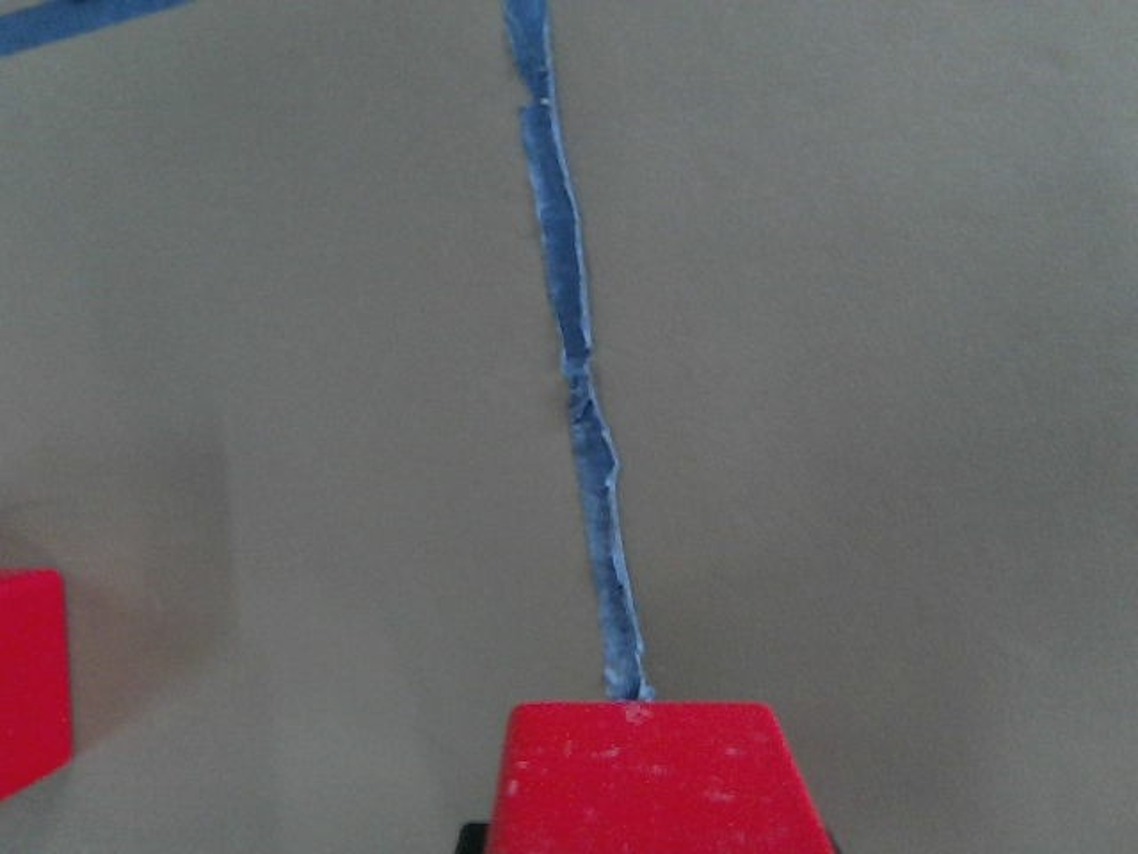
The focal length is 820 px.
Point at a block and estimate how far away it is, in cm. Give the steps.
Pixel: (32, 621)
Endpoints: (36, 570), (36, 780)
Size in the image = 780 − 570 = 210 px
True size ≈ 4.8 cm
Distance = focal length × true size ÷ size in the image = 820 × 4.8 ÷ 210 = 18.7 cm
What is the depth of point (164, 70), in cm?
19.3
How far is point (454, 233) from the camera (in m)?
0.181
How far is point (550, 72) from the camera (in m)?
0.175
